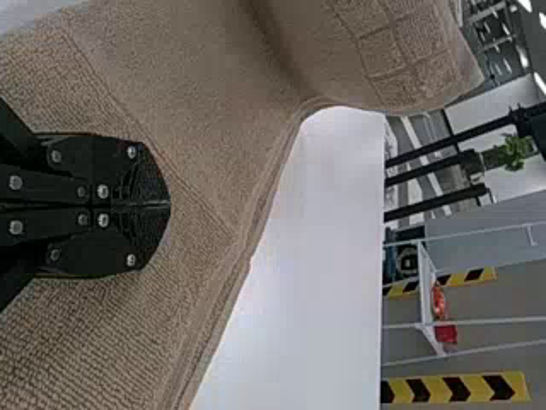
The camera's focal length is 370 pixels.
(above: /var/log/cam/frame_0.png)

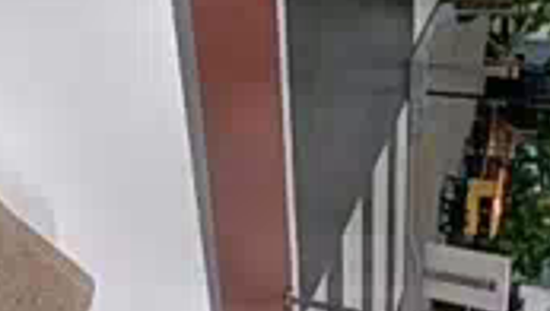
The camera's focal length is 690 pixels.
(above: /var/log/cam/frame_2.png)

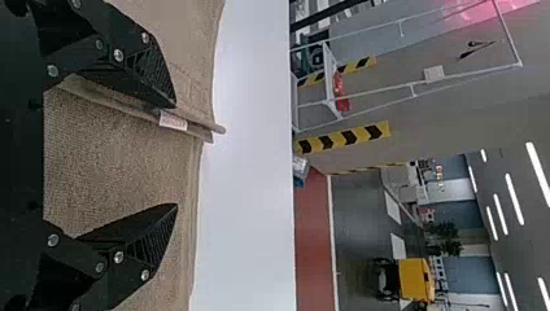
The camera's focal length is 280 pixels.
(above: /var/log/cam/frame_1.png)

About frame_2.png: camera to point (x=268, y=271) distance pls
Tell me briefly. Roughly 350.1 centimeters from the viewpoint.
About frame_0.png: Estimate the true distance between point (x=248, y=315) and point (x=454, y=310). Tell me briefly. Estimated: 215.4 centimeters.
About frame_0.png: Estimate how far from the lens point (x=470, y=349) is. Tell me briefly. Around 183.7 centimeters.
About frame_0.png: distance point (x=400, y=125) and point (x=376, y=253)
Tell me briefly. Straight line: 524.0 centimeters.
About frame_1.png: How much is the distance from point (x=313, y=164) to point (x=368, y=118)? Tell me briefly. 77.7 centimeters or so.
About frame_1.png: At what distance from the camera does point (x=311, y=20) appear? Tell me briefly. Maybe 216.0 centimeters.
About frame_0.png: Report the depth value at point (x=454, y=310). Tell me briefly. Around 205.7 centimeters.
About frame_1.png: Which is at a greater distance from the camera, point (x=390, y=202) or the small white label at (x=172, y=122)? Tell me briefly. Farther: point (x=390, y=202)
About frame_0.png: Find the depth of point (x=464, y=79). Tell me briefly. The camera is 23.2 centimeters from point (x=464, y=79).
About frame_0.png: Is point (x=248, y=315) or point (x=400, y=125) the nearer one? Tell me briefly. That's point (x=248, y=315).
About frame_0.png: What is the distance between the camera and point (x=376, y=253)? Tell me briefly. Estimated at 47.4 centimeters.
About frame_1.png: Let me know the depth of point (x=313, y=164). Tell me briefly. It's about 275.2 centimeters away.
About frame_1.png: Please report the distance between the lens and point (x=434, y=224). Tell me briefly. That's 1301.4 centimeters.
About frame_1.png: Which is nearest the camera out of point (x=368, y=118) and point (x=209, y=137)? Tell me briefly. Looks like point (x=209, y=137).
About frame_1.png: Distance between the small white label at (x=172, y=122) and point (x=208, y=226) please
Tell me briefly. ~12.5 centimeters
